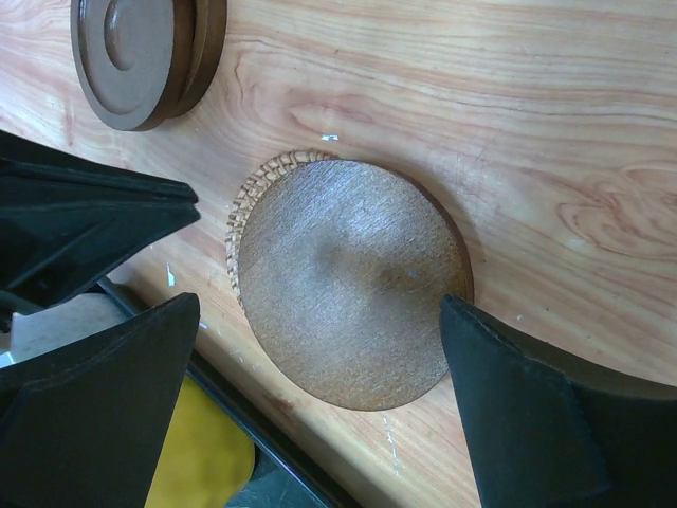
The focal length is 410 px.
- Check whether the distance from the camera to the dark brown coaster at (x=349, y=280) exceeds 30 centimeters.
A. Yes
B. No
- B.
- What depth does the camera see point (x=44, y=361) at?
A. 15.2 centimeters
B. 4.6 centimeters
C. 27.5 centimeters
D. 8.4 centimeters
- D.
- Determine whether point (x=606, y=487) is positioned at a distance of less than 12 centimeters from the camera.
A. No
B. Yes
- B.
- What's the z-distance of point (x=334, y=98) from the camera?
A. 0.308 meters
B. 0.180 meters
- B.
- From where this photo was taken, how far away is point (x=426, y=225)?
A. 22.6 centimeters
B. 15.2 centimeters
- B.
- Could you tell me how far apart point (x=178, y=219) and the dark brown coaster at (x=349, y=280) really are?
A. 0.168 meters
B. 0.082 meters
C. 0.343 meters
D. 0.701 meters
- B.
